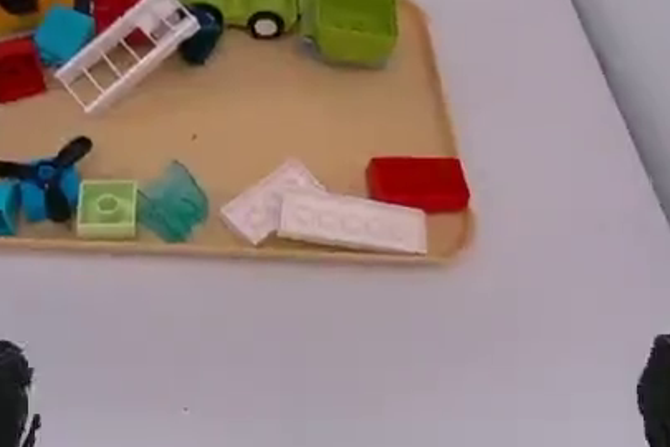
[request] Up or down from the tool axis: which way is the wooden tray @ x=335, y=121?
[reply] down
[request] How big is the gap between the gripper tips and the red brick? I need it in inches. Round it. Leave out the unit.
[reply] 14
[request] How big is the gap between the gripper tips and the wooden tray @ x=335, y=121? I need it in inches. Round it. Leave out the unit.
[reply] 15
